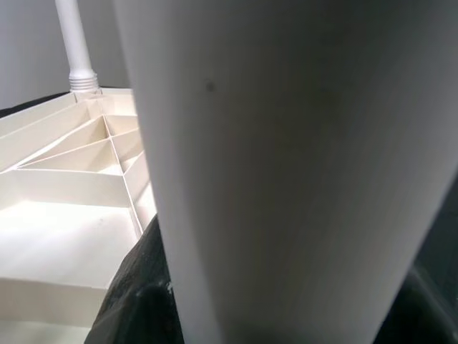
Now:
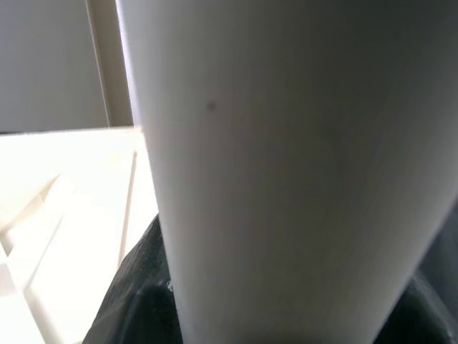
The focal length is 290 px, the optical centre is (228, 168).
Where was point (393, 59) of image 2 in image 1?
out of view
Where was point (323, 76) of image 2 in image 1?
out of view
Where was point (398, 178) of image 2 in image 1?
out of view
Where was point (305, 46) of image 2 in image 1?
out of view
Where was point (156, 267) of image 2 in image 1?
on the gripper
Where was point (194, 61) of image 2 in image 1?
out of view
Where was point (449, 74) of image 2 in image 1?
out of view
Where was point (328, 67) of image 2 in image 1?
out of view
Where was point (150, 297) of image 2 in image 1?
on the gripper
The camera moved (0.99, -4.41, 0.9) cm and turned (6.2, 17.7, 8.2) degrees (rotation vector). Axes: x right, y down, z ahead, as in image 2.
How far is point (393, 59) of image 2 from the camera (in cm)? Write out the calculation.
Match in image 1: out of view, so can't triangulate
Depth by eye ~ 4.0 cm
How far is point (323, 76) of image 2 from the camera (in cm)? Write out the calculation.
Match in image 1: out of view, so can't triangulate
Depth by eye ~ 4.1 cm
